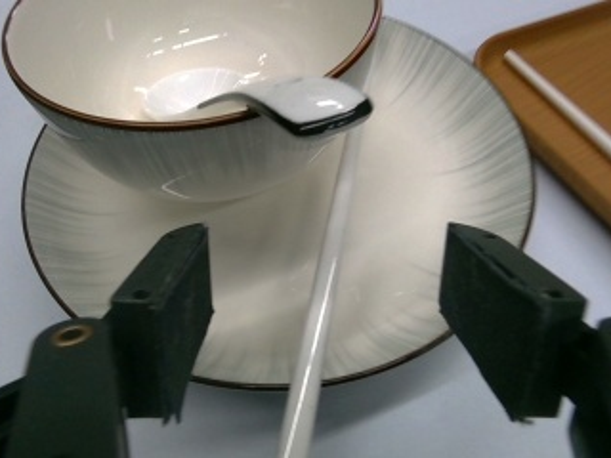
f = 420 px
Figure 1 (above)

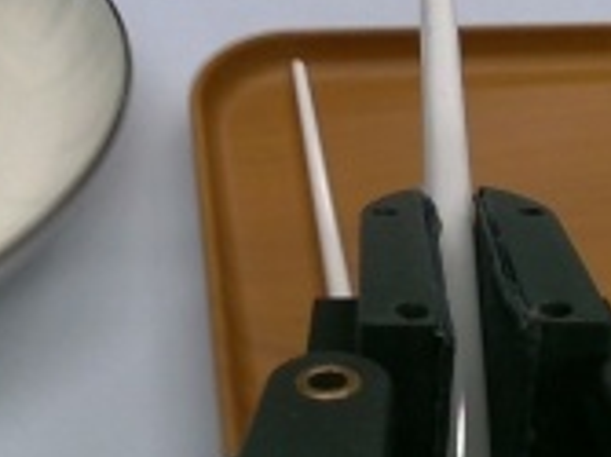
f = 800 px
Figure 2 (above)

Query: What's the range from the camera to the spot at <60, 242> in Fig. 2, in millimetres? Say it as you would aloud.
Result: two hundred seven millimetres
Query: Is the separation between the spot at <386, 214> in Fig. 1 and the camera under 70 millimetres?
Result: no
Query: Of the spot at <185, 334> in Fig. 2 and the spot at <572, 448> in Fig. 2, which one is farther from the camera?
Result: the spot at <185, 334> in Fig. 2
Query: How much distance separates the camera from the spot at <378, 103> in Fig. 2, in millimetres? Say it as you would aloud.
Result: two hundred forty-eight millimetres
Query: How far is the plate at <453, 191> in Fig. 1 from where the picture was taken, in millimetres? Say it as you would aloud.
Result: one hundred sixty-four millimetres
